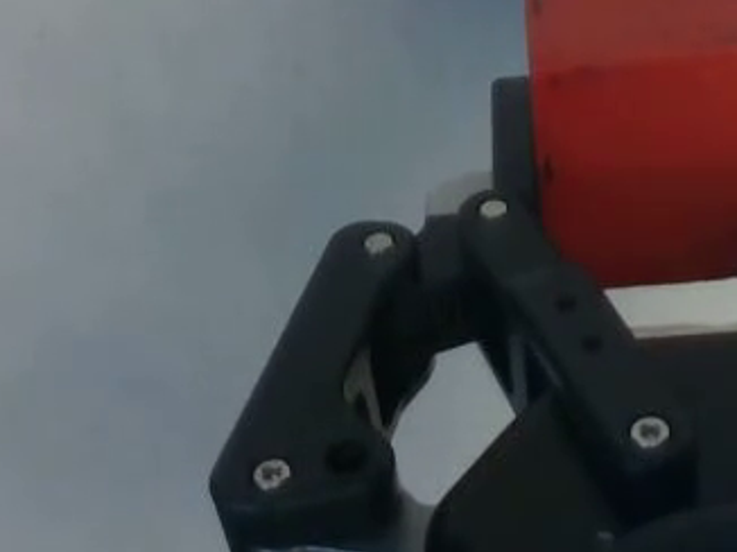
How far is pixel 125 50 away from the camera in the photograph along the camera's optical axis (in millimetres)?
354

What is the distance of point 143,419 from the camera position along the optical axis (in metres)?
0.437

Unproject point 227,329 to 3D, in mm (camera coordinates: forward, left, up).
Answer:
(411, 41, -16)

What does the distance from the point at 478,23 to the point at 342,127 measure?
47mm

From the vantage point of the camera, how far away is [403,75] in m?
0.352

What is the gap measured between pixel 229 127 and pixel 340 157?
2.9 centimetres

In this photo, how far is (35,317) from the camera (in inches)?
16.30

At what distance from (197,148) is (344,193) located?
1.58 inches

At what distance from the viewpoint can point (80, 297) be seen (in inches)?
16.05

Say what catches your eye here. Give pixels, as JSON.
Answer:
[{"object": "red cube", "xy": [681, 84]}]

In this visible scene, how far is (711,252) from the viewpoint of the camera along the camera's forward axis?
0.206 metres

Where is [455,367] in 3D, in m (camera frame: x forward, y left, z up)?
(0.413, -0.026, -0.028)

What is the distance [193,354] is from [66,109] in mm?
87

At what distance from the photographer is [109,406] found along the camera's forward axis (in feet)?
1.427

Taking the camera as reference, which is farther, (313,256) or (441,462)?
(441,462)

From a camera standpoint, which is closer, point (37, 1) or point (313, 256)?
point (37, 1)

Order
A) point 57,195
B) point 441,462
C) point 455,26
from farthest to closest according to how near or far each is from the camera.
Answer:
point 441,462, point 57,195, point 455,26

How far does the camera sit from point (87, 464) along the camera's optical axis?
453mm
